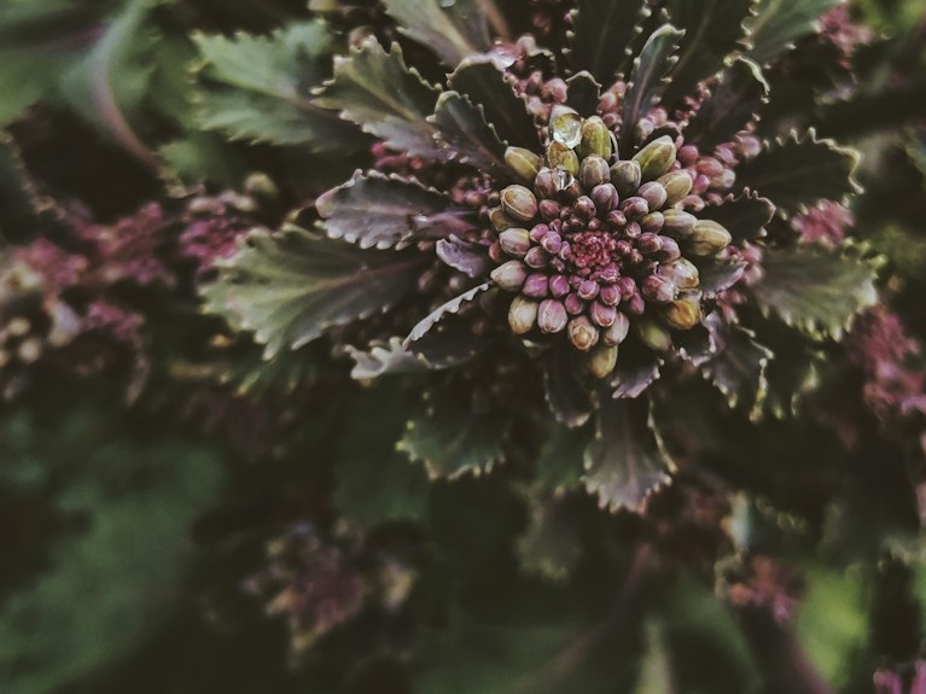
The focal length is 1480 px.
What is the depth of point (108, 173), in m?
0.336
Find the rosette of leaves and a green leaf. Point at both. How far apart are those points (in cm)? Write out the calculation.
Rosette of leaves: pixel (565, 197), depth ≈ 21.0 cm
Green leaf: pixel (303, 287), depth ≈ 22.5 cm
Gap across the image ≈ 4.3 cm
Depth gap = 22.5 - 21.0 = 1.5 cm
Distance = √(gap across the image² + depth gap²) = √(4.3² + 1.5²) = 4.6 cm
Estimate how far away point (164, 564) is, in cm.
43.1
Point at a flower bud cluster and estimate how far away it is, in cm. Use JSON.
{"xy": [603, 241], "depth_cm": 20.9}
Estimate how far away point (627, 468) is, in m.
0.220
